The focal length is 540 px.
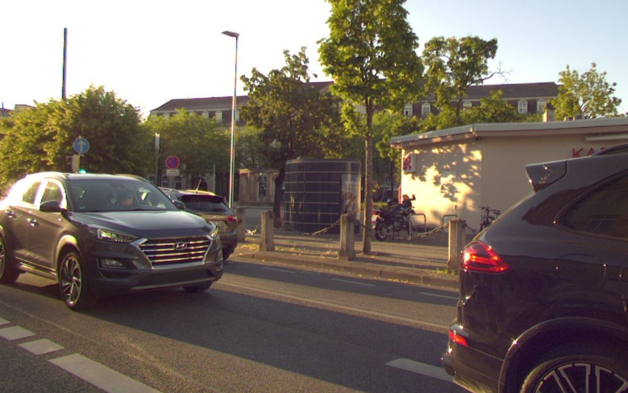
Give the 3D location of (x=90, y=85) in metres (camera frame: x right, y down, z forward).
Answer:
(-12.89, -6.28, 32.10)

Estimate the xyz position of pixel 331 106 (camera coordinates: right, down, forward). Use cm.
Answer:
(82, -393, 2407)

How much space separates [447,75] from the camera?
28028mm

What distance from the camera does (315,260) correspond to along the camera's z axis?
1245cm

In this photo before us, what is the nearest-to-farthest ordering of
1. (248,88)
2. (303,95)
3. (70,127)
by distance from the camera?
(303,95) < (248,88) < (70,127)

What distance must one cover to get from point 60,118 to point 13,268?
1018 inches

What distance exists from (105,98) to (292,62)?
12097mm

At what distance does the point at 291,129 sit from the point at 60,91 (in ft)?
56.1

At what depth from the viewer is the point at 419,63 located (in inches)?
524

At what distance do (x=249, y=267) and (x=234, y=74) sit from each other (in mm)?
9688

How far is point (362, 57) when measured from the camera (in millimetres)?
12021

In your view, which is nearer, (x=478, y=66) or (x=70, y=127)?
(x=478, y=66)

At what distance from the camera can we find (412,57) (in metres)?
13.2

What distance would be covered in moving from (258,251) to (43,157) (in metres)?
23.1

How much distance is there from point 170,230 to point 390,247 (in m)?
9.56

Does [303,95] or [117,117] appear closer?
[303,95]

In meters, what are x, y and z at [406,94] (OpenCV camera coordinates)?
(2.32, -2.49, 13.34)

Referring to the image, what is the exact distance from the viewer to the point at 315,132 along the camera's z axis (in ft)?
76.9

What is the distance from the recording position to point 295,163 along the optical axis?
2050cm

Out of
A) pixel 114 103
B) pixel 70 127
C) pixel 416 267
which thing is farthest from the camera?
pixel 114 103

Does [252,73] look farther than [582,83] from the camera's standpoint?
No

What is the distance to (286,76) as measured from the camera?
24.9 m

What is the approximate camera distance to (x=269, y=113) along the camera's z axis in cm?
2358
